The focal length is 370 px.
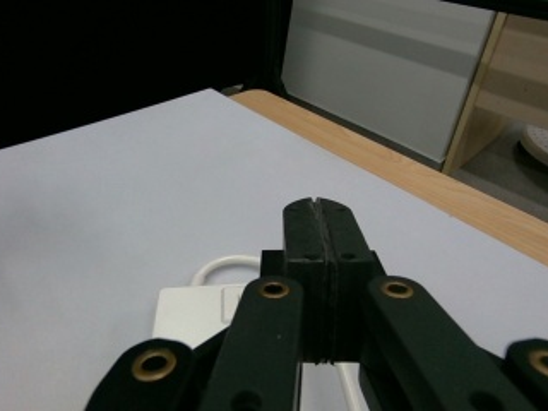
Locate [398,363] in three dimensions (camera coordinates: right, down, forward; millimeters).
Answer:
(19, 25, 57)

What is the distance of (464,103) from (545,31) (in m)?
0.301

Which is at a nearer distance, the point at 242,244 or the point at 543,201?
the point at 242,244

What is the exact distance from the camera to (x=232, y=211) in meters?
0.357

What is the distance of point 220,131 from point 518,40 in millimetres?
1143

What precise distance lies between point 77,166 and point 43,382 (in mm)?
247

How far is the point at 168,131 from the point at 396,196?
0.952ft

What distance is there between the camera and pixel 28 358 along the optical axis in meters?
0.238

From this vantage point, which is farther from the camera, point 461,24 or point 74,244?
point 461,24

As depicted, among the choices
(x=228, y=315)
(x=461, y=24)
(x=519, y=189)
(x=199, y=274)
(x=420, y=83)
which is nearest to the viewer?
(x=228, y=315)

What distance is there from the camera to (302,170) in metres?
0.415

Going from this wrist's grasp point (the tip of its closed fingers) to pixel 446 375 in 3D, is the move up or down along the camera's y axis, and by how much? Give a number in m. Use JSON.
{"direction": "down", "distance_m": 0.017}

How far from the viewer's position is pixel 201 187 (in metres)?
0.385

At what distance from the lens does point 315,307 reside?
7.7cm

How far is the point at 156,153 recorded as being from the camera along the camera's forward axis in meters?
0.434

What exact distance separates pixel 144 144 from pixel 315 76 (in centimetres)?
134.9

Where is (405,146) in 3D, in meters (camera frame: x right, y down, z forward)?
(0.544, -0.246, 1.531)

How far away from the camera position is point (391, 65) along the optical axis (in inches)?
55.49

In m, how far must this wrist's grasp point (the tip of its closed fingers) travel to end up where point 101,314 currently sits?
0.214

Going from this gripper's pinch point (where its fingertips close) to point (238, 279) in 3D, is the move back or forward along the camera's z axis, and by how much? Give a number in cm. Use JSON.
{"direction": "forward", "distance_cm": 17.7}

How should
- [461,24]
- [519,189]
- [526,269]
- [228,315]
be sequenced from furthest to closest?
1. [519,189]
2. [461,24]
3. [526,269]
4. [228,315]

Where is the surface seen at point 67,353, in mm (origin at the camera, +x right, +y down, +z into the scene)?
(-133, 96, 242)

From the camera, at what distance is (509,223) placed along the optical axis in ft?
1.260

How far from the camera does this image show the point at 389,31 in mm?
1360

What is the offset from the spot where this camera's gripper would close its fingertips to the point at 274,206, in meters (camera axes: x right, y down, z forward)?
(-0.010, -0.006, 0.253)

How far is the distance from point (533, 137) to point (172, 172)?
1.732 m

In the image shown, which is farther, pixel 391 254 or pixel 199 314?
pixel 391 254
